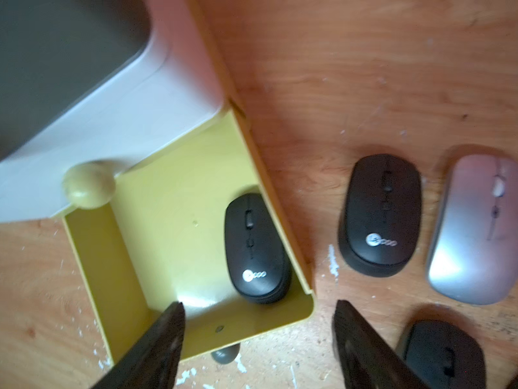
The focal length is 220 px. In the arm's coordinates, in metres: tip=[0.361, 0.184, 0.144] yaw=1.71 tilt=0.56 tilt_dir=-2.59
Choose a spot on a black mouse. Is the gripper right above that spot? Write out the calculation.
Black mouse: pixel (380, 215)
Going straight down, the gripper lands at: (290, 258)
Error right in the image ~ 0.074 m
Error up in the image ~ 0.036 m
Image right, in the arm's axes = (cos(yaw), sin(yaw)) = (cos(1.71), sin(1.71)) = (-0.139, 0.990)
Image up, in the arm's axes = (-sin(yaw), cos(yaw)) = (-0.990, -0.139)
Move = error right * image right + error up * image up = 0.074 * (-0.139, 0.990) + 0.036 * (-0.990, -0.139) = (-0.046, 0.068) m
New position = tip + move = (0.361, 0.184) + (-0.046, 0.068) = (0.315, 0.252) m
Distance to move = sqrt((-0.046)**2 + 0.068**2) = 0.082 m
Lined up (within 0.02 m)? 0.082 >= 0.02, so no
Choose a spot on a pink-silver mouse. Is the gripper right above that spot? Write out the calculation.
Pink-silver mouse: pixel (483, 229)
Going straight down, the gripper lands at: (290, 258)
Error right in the image ~ 0.144 m
Error up in the image ~ 0.028 m
Image right, in the arm's axes = (cos(yaw), sin(yaw)) = (cos(1.71), sin(1.71)) = (-0.139, 0.990)
Image up, in the arm's axes = (-sin(yaw), cos(yaw)) = (-0.990, -0.139)
Move = error right * image right + error up * image up = 0.144 * (-0.139, 0.990) + 0.028 * (-0.990, -0.139) = (-0.048, 0.139) m
New position = tip + move = (0.361, 0.184) + (-0.048, 0.139) = (0.313, 0.323) m
Distance to move = sqrt((-0.048)**2 + 0.139**2) = 0.147 m
Lined up (within 0.02 m)? 0.147 >= 0.02, so no
